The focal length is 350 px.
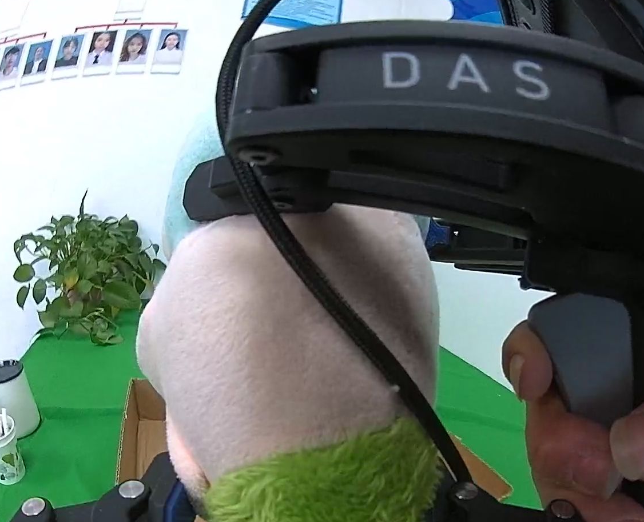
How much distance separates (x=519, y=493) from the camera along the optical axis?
363 mm

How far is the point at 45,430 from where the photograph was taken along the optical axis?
0.354 metres

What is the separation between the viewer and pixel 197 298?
76 mm

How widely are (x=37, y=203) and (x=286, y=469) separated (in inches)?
56.94

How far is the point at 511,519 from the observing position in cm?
5.7

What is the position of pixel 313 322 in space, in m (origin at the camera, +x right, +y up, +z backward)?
(-0.002, -0.013, -0.072)

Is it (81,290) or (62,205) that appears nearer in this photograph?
(81,290)

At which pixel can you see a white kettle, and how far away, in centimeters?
(12, 396), 32.0 centimeters

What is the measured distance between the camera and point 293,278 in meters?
0.075

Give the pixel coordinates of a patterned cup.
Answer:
(0,456)

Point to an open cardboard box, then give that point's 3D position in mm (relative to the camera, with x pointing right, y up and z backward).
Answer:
[140, 447], at (-241, -240, -372)

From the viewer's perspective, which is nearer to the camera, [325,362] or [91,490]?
[325,362]

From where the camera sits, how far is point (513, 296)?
3.045ft

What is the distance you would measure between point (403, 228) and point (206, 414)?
0.069m

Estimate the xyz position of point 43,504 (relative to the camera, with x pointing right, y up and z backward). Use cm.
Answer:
(-6.6, -5.4, -4.8)

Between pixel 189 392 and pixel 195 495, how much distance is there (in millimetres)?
27

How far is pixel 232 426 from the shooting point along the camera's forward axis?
0.214 feet

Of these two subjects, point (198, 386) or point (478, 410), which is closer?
point (198, 386)

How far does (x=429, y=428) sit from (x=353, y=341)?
0.086 feet

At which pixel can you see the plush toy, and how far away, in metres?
(283, 356), 0.069 metres

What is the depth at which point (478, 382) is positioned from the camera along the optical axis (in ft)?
2.330
